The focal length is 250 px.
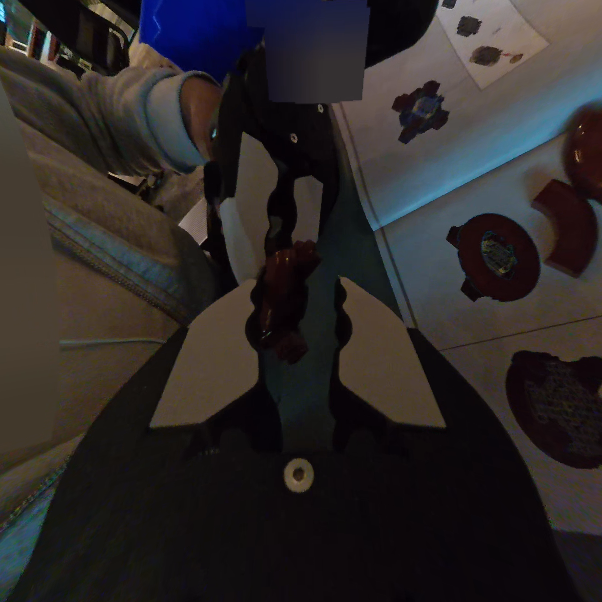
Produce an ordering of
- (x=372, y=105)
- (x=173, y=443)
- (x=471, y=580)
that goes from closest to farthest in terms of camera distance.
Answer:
(x=471, y=580) < (x=173, y=443) < (x=372, y=105)

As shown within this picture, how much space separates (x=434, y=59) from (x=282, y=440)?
33.8 cm

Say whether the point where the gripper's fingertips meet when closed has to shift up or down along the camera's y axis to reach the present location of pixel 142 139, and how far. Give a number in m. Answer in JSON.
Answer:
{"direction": "up", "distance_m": 0.164}

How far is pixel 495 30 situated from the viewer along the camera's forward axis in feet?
0.551

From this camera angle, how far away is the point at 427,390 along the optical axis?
0.070 m

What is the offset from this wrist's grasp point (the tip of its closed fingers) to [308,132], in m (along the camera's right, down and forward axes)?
(0.006, -0.104, 0.028)

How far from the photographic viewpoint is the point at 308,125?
171 millimetres

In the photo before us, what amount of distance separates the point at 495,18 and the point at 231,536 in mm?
297

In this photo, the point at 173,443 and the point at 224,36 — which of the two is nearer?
the point at 173,443

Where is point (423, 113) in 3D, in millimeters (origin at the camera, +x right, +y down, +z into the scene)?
(92, -141, 190)

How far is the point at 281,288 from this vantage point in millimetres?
132

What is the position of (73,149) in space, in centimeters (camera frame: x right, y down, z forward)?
(-25.7, -17.2, 28.6)

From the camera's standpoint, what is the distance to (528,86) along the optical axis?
0.494ft

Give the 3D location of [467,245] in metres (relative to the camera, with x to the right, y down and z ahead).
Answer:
(0.108, -0.037, 0.165)

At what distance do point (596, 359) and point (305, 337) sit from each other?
0.588 ft

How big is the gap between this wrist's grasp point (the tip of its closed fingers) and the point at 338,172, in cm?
14.4

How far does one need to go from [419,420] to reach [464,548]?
2.5 centimetres

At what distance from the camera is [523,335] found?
0.144 metres

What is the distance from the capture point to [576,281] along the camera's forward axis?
0.133 meters

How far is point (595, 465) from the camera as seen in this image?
123mm

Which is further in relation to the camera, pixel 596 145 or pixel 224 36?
pixel 224 36

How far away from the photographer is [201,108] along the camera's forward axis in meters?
0.211

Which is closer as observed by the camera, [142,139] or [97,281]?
[97,281]

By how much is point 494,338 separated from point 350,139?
0.647ft

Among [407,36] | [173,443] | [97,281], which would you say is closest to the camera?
[173,443]

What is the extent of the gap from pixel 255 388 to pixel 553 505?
174mm

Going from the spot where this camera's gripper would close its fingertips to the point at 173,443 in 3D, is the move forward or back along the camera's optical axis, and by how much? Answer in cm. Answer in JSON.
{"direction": "back", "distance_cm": 8.5}
